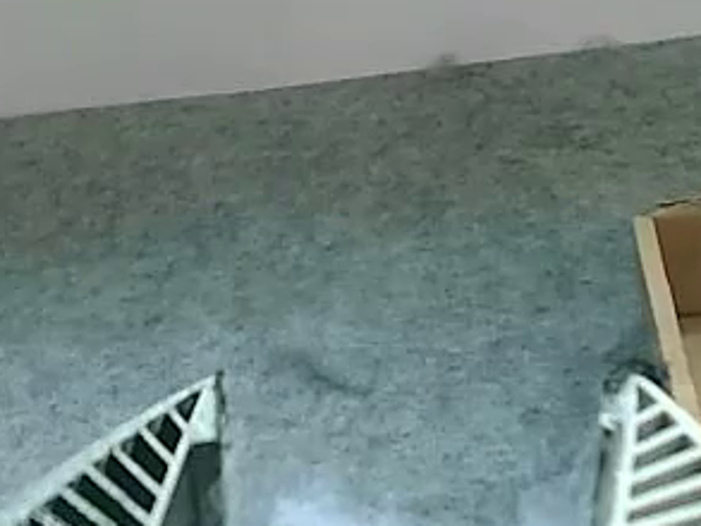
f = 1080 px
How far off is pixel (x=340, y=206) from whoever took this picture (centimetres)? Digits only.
41.2

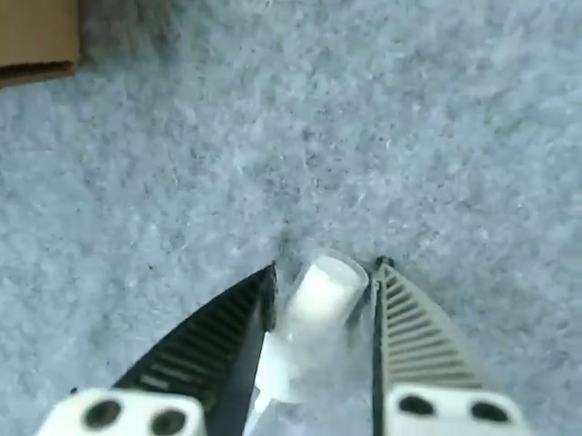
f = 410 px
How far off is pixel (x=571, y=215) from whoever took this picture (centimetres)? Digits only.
10.4

